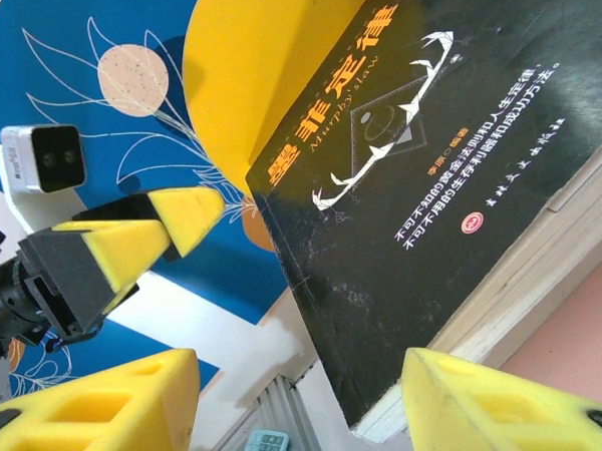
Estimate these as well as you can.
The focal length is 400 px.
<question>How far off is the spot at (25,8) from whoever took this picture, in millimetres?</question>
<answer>514 mm.</answer>
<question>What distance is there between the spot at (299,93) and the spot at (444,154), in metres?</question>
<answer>0.158 m.</answer>
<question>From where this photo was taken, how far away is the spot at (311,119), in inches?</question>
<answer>9.5 in.</answer>
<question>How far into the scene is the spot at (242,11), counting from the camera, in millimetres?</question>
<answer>245 mm.</answer>
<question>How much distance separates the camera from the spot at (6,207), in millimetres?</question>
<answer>596 mm.</answer>
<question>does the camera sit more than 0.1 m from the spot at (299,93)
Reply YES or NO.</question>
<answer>YES.</answer>
